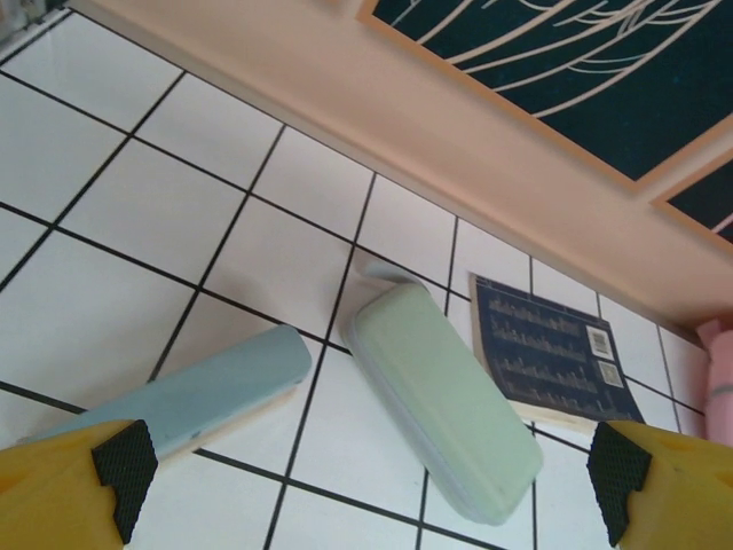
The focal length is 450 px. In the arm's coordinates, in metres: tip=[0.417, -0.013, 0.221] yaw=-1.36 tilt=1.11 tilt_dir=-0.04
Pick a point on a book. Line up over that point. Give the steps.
Book: at (548, 354)
Spot straight below the gripper: (196, 527)
Offset right in the picture ≈ 0.288 m
Offset up in the picture ≈ 0.154 m
Picture right, in the arm's axes = (cos(yaw), sin(yaw)) = (cos(-1.36), sin(-1.36)) = (0.209, -0.978)
Picture up, in the arm's axes = (-sin(yaw), cos(yaw)) = (0.978, 0.209)
Move = offset right × picture right + offset up × picture up = 0.288 × (0.209, -0.978) + 0.154 × (0.978, 0.209) = (0.211, -0.249) m
New position = tip + move = (0.417, -0.013) + (0.211, -0.249) = (0.628, -0.262) m
Length of the move = √(0.211² + (-0.249)²) = 0.326 m
Lined up already (within 0.02 m)? 0.326 ≥ 0.02, so no
